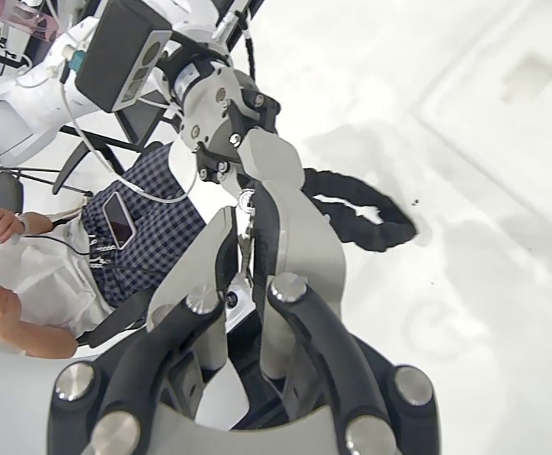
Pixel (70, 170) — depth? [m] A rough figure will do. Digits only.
0.99
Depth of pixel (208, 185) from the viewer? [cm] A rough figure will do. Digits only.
68
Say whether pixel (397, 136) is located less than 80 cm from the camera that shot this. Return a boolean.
True
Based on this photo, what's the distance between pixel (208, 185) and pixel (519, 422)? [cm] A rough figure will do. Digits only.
59
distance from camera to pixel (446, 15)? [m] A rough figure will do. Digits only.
0.44
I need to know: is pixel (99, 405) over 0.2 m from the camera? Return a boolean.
False
